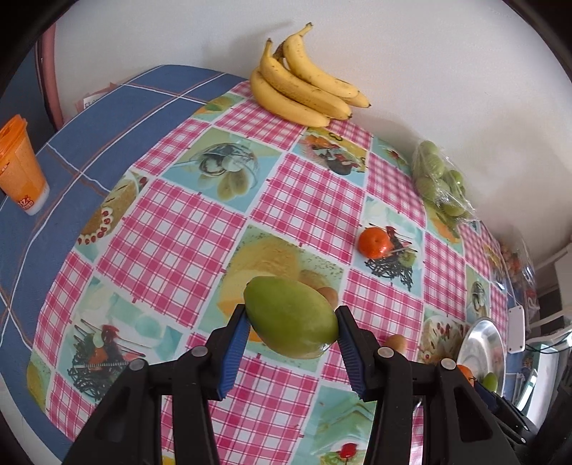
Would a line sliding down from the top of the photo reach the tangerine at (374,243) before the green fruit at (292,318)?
Yes
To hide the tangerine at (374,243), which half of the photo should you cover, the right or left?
Right
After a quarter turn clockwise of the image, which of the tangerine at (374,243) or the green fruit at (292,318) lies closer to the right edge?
The tangerine
